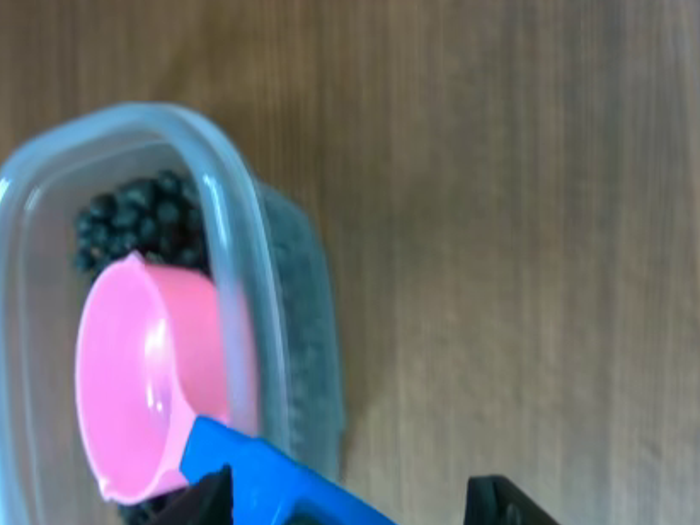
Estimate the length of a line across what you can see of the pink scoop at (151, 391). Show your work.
True size ≈ 7.3 cm
Edges: (135, 254), (163, 491)
Apparent size = sqrt((163 - 135)^2 + (491 - 254)^2) = 239 px
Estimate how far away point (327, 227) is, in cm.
20.9
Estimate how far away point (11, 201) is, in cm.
18.5
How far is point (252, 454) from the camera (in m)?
0.122
